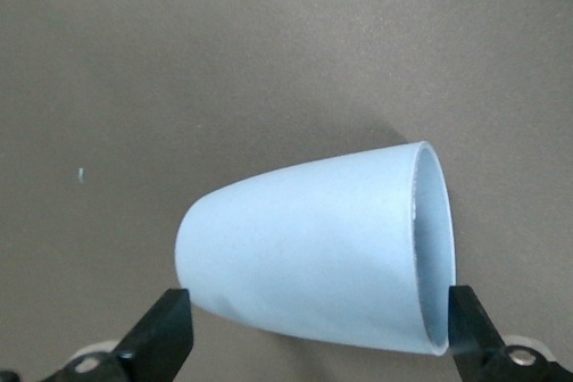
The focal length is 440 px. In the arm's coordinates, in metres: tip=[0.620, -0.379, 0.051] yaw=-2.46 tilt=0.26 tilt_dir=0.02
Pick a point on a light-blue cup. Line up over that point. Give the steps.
Light-blue cup: at (312, 252)
Where the gripper would land: (321, 315)
Offset right in the picture ≈ 0.002 m
Offset up in the picture ≈ 0.026 m
Picture right, in the arm's axes = (cos(yaw), sin(yaw)) = (cos(-2.46), sin(-2.46)) = (-0.777, -0.630)
Picture up, in the arm's axes = (-sin(yaw), cos(yaw)) = (0.630, -0.777)
Move = offset right * picture right + offset up * picture up = 0.002 * (-0.777, -0.630) + 0.026 * (0.630, -0.777) = (0.015, -0.021) m
New position = tip + move = (0.620, -0.379) + (0.015, -0.021) = (0.635, -0.400) m
Distance to move = sqrt(0.015^2 + (-0.021)^2) = 0.026 m
Lined up already (within 0.02 m)? 0.026 >= 0.02, so no
